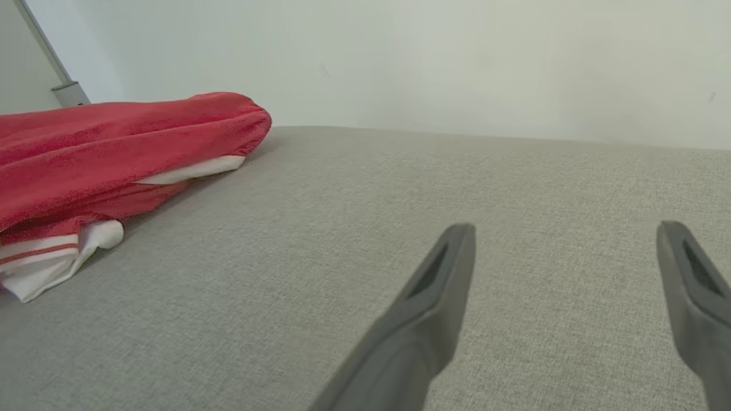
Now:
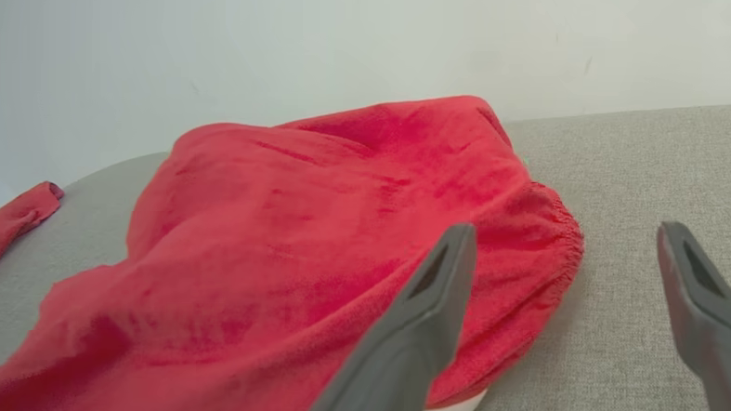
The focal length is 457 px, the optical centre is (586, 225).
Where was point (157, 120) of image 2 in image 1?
[292, 103]
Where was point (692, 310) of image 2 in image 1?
on the gripper
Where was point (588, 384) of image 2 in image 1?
out of view
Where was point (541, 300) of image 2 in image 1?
hidden
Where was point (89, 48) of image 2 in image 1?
[243, 30]
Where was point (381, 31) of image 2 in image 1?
[513, 43]
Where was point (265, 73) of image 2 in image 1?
[397, 72]
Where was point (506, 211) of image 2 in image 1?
hidden
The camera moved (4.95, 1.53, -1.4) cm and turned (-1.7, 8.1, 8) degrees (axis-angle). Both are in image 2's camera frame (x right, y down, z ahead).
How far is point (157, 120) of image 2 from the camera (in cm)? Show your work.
Same point in image 1: (292, 103)
Lens distortion: too large to triangulate
Depth by eye: about 63.9 cm
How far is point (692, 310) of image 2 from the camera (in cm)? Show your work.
Same point in image 1: it moves with the camera, so can't triangulate
Depth by eye: about 8.3 cm
